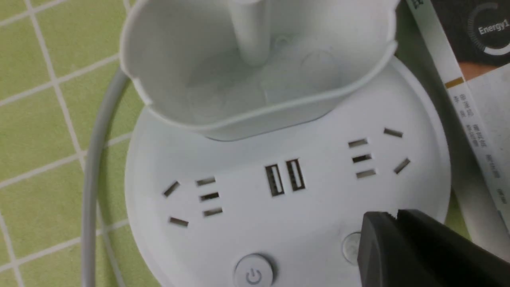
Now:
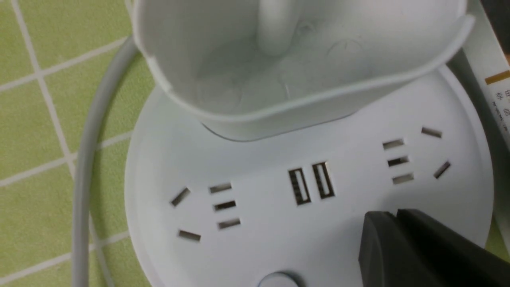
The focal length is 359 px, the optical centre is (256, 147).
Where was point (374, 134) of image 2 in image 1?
[340, 135]
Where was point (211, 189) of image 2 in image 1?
[198, 182]
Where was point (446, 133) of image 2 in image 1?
[406, 133]
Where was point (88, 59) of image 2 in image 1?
[97, 68]
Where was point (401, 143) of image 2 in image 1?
[365, 142]
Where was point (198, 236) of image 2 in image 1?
[186, 223]
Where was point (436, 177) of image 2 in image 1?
[396, 172]
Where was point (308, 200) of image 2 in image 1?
[282, 192]
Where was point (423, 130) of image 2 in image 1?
[385, 131]
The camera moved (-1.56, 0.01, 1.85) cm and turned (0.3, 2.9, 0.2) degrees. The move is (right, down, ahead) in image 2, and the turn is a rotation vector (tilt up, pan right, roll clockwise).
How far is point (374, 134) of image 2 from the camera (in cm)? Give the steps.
Match in image 1: (340, 135)
Lens distortion: small
Corrected for the turn = (340, 135) rotated by (-0.3, -2.9, -0.2) degrees = (321, 137)
Parallax in x = 321 - 374 = -53 px
Pixels from centre = 321 - 256 = 65 px
Depth = (focal length · move right - pixels from centre · move ahead) / parallax = (359 · (-1.56) - 65 · 1.85) / (-53) = (-560.04 - 120.25) / (-53) = -680.29 / (-53) = 12.8 cm
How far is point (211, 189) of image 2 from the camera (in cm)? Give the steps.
Match in image 1: (198, 182)
Lens distortion: small
Corrected for the turn = (198, 182) rotated by (-0.3, -2.9, -0.2) degrees = (179, 184)
Parallax in x = 179 - 211 = -32 px
Pixels from centre = 179 - 256 = -77 px
Depth = (focal length · move right - pixels from centre · move ahead) / parallax = (359 · (-1.56) - (-77) · 1.85) / (-32) = (-560.04 - (-142.45)) / (-32) = -417.59 / (-32) = 13.0 cm
